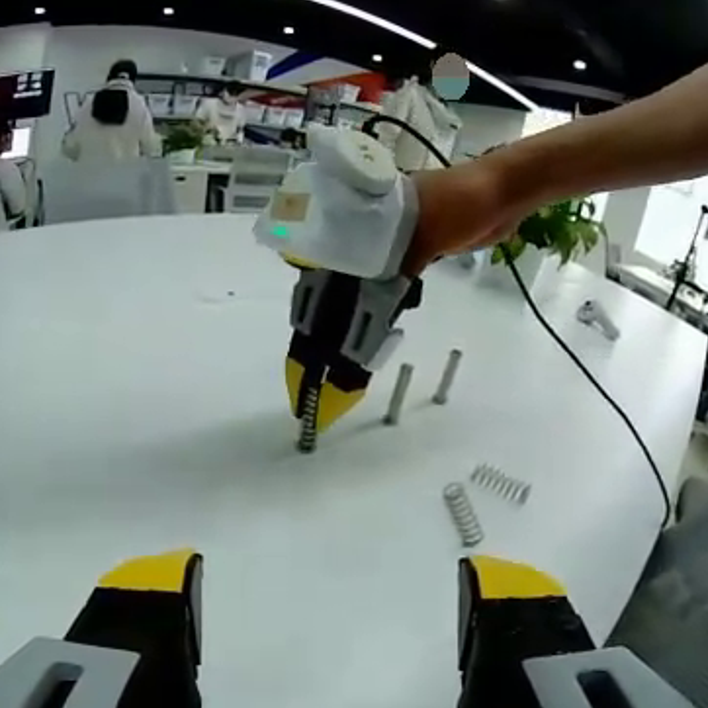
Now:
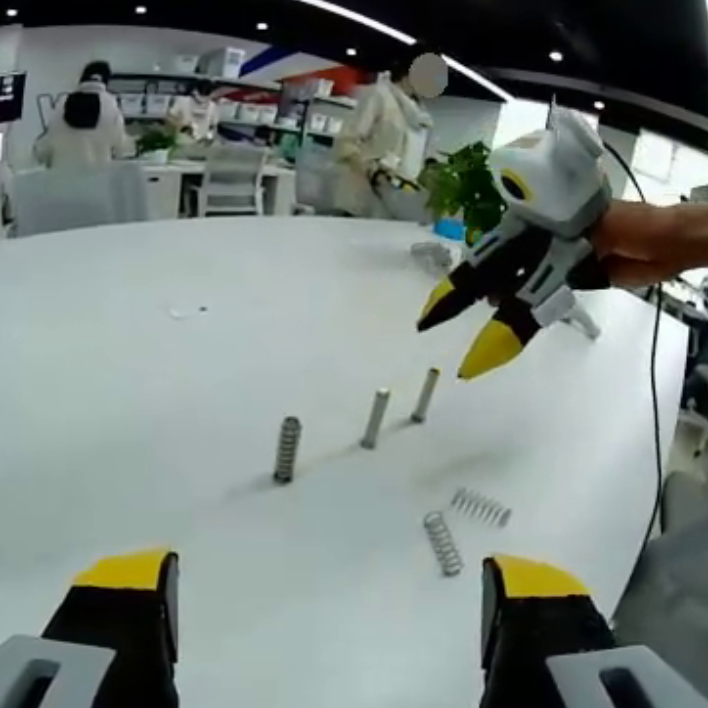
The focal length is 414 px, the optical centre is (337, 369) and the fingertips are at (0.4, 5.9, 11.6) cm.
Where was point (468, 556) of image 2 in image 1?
[488, 528]
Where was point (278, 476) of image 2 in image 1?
[302, 444]
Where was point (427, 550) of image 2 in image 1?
[447, 522]
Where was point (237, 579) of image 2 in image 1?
[256, 548]
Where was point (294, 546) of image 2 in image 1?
[314, 515]
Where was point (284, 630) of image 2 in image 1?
[300, 600]
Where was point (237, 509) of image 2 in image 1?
[260, 481]
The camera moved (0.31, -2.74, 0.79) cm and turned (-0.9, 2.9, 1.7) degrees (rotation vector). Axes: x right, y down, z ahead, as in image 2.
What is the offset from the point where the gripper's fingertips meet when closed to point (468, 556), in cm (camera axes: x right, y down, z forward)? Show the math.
Match in image 1: (488, 528)
Lens distortion: too large to triangulate
Depth ≈ 27.4 cm
Right of the camera ≈ 9.7 cm
Down from the camera ≈ 13.9 cm
Offset = (right, down, depth) - fingertips = (9.7, 13.9, 27.4) - (0.4, 5.9, 11.6) = (9.3, 8.0, 15.8) cm
Would the fingertips close on that exact spot? no
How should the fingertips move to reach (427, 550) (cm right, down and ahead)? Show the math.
Match in image 1: (447, 522)
Lens distortion: too large to triangulate
Depth ≈ 27.6 cm
Right of the camera ≈ 6.5 cm
Down from the camera ≈ 13.2 cm
Offset = (right, down, depth) - fingertips = (6.5, 13.2, 27.6) - (0.4, 5.9, 11.6) = (6.1, 7.3, 16.0) cm
Would the fingertips close on that exact spot? no
